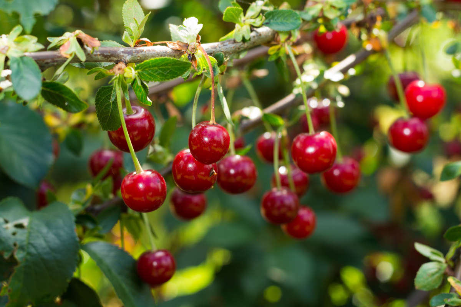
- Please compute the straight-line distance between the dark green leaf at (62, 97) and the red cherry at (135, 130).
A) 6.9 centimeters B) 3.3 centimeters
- B) 3.3 centimeters
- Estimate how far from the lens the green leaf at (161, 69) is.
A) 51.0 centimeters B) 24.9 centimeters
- B) 24.9 centimeters
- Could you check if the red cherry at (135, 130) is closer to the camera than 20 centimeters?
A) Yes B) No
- B) No
